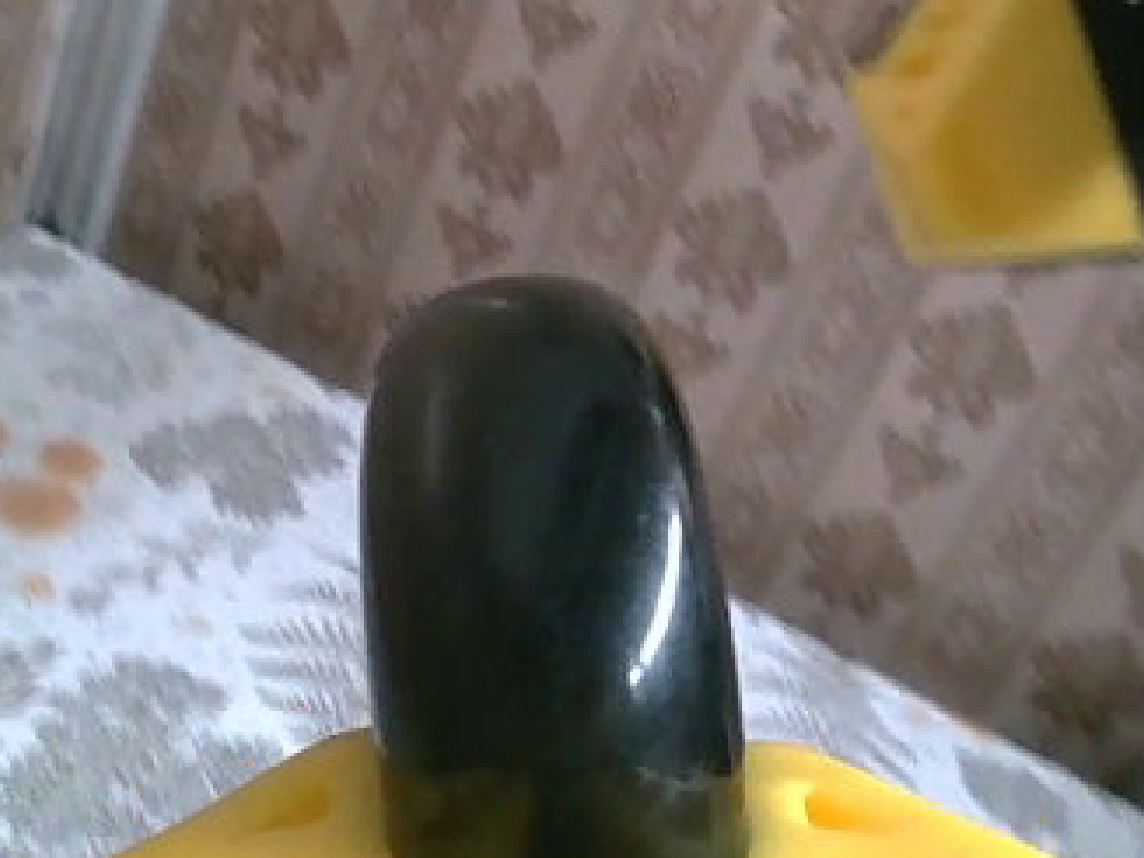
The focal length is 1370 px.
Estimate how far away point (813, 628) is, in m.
0.799
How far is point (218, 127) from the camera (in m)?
0.840
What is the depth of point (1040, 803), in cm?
67.5
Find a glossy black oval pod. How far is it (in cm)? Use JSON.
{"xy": [547, 614], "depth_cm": 6.7}
